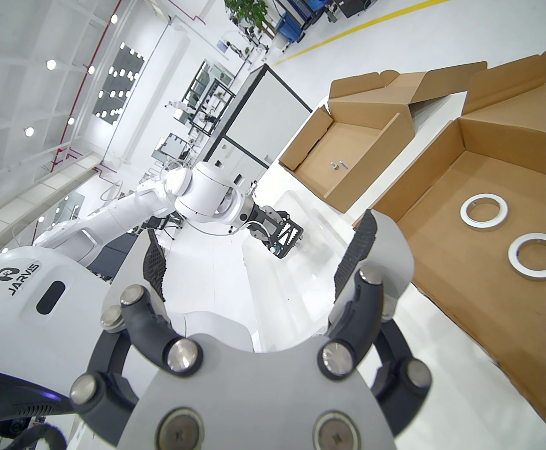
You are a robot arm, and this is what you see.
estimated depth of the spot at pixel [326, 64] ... 271.3 cm
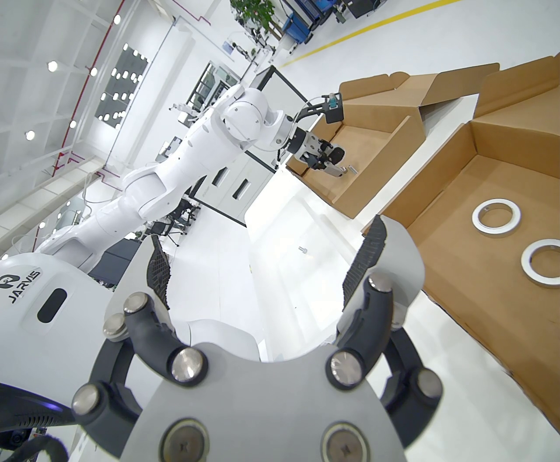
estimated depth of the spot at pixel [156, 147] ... 522.9 cm
